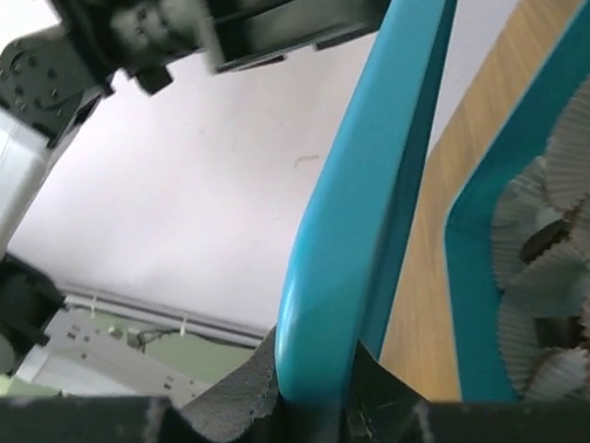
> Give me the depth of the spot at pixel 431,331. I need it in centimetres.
Roughly 42.2 centimetres.
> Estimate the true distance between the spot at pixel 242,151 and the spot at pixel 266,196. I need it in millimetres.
Roughly 69 millimetres.
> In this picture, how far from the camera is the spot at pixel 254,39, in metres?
0.280 metres, roughly.
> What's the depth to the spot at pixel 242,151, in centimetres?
Around 61.6 centimetres.
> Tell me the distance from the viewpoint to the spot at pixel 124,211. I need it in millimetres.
Somewhere near 693 millimetres.
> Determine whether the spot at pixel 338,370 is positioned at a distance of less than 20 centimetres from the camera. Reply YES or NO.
YES
